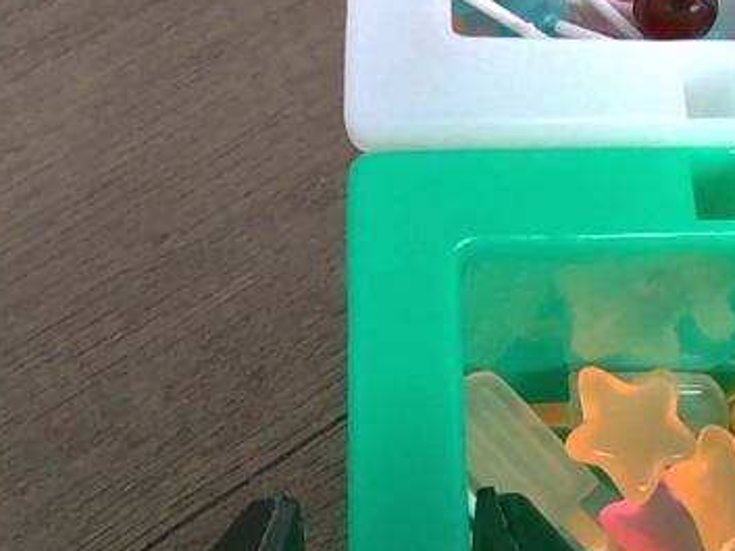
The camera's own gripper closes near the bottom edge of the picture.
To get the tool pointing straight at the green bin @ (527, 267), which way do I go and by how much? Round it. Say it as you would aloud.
right: one centimetre, up: three centimetres
